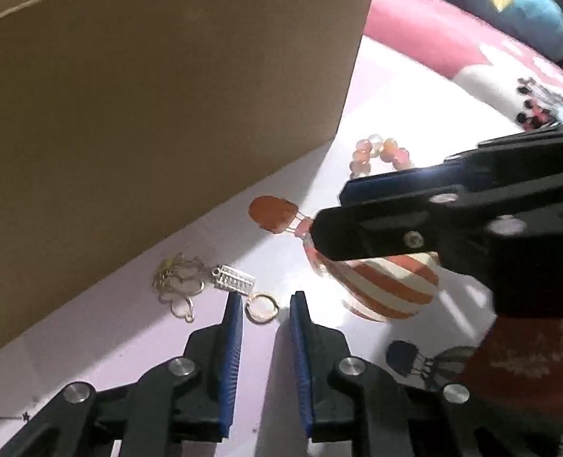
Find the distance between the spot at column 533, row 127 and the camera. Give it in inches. 8.7 in
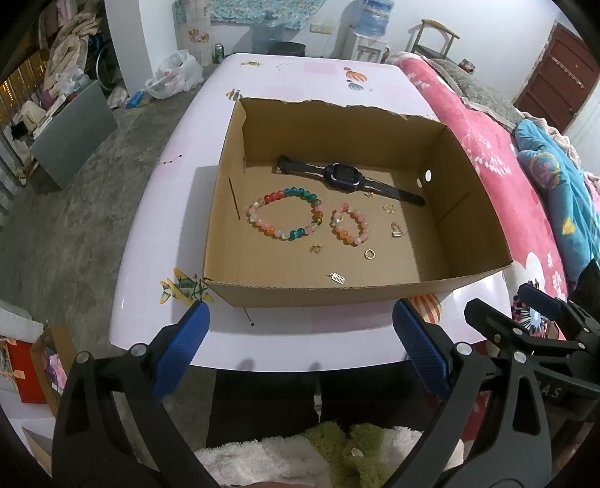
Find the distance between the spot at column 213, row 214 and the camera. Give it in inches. 6.2 in
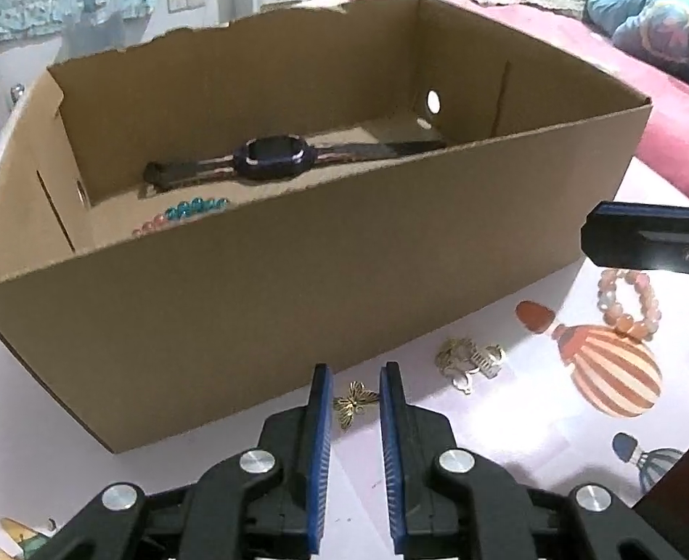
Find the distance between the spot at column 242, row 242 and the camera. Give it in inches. 4.7 in
